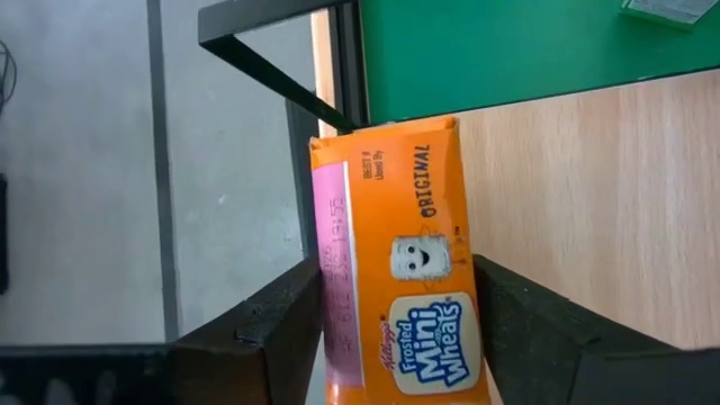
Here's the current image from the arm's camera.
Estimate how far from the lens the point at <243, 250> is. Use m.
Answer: 1.270 metres.
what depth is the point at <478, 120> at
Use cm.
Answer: 20.8 centimetres.
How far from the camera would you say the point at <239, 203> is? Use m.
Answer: 1.283 metres.
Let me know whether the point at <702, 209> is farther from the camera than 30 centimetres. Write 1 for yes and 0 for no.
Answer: 0
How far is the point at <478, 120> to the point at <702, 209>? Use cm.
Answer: 11.5 centimetres.
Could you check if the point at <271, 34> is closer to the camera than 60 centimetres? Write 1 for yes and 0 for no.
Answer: 0
